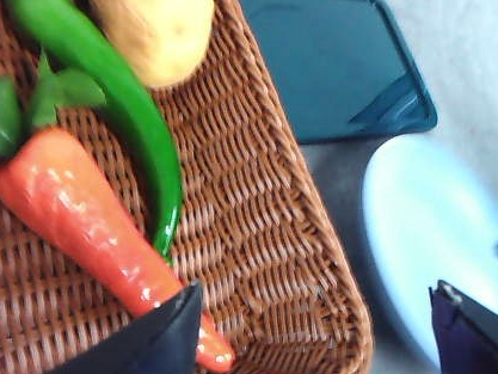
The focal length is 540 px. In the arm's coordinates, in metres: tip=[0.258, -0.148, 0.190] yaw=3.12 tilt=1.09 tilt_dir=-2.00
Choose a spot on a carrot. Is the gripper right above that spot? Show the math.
Carrot: at (53, 184)
Where the gripper would land: (322, 321)
Gap right in the picture ~ -0.047 m
Gap up in the picture ~ 0.091 m
Picture right, in the arm's axes = (cos(yaw), sin(yaw)) = (cos(3.12), sin(3.12)) = (-1.000, 0.022)
Picture up, in the arm's axes = (-sin(yaw), cos(yaw)) = (-0.022, -1.000)
Move = gap right * picture right + gap up * picture up = -0.047 * (-1.000, 0.022) + 0.091 * (-0.022, -1.000) = (0.045, -0.092) m
Goal = tip + move = (0.258, -0.148) + (0.045, -0.092) = (0.303, -0.240) m
Distance to move = sqrt(0.045**2 + (-0.092)**2) = 0.102 m
Lined up (within 0.02 m)? 0.102 >= 0.02, so no
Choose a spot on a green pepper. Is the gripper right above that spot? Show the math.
Green pepper: at (42, 11)
Where the gripper would land: (322, 321)
Gap right in the picture ~ -0.076 m
Gap up in the picture ~ 0.183 m
Picture right, in the arm's axes = (cos(yaw), sin(yaw)) = (cos(3.12), sin(3.12)) = (-1.000, 0.022)
Picture up, in the arm's axes = (-sin(yaw), cos(yaw)) = (-0.022, -1.000)
Move = gap right * picture right + gap up * picture up = -0.076 * (-1.000, 0.022) + 0.183 * (-0.022, -1.000) = (0.072, -0.185) m
Goal = tip + move = (0.258, -0.148) + (0.072, -0.185) = (0.330, -0.333) m
Distance to move = sqrt(0.072**2 + (-0.185)**2) = 0.199 m
Lined up (within 0.02 m)? 0.199 >= 0.02, so no
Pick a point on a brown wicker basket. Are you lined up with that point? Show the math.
Brown wicker basket: at (257, 238)
Where the gripper would land: (322, 321)
Gap right in the picture ~ 0.065 m (measured parallel to the ground, though from here the point appears left of the landing spot)
Gap up in the picture ~ 0.108 m
Picture right, in the arm's axes = (cos(yaw), sin(yaw)) = (cos(3.12), sin(3.12)) = (-1.000, 0.022)
Picture up, in the arm's axes = (-sin(yaw), cos(yaw)) = (-0.022, -1.000)
Move = gap right * picture right + gap up * picture up = 0.065 * (-1.000, 0.022) + 0.108 * (-0.022, -1.000) = (-0.067, -0.107) m
Goal = tip + move = (0.258, -0.148) + (-0.067, -0.107) = (0.191, -0.255) m
Distance to move = sqrt((-0.067)**2 + (-0.107)**2) = 0.126 m
Lined up (within 0.02 m)? 0.126 >= 0.02, so no
